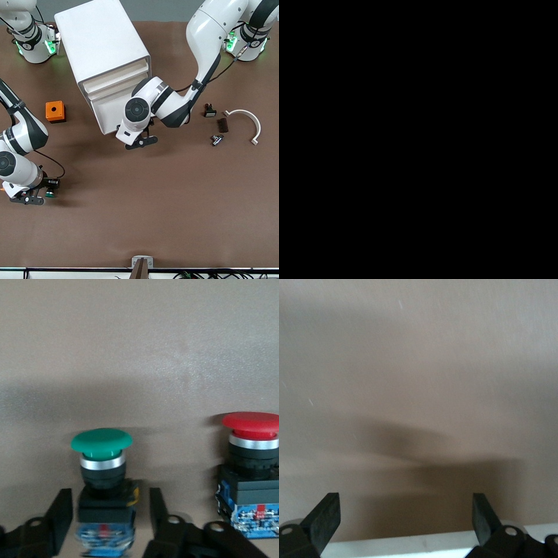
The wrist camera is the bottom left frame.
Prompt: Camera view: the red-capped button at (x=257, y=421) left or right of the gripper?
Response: right

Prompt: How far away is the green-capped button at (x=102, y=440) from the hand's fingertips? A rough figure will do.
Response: approx. 49 mm

